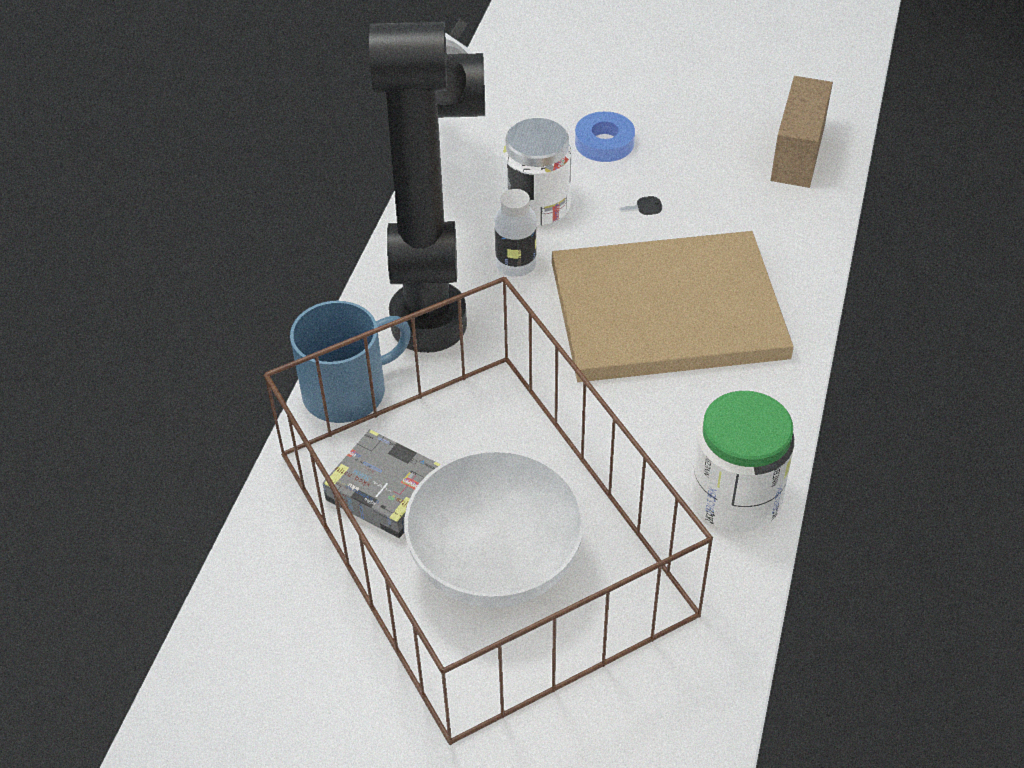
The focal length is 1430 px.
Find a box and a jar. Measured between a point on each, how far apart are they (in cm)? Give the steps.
Box: at (801, 131), depth ≈ 159.3 cm
Jar: at (742, 460), depth ≈ 124.2 cm
Difference in the image plane ≈ 36.9 cm
Depth difference = 159.3 − 124.2 = 35.1 cm
Distance = √(difference in the image plane² + depth difference²) = √(36.9² + 35.1²) = 50.9 cm
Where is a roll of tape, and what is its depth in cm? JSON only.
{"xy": [604, 146], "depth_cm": 165.8}
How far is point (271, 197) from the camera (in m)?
2.56
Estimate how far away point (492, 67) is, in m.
1.79
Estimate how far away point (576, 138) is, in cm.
167.5
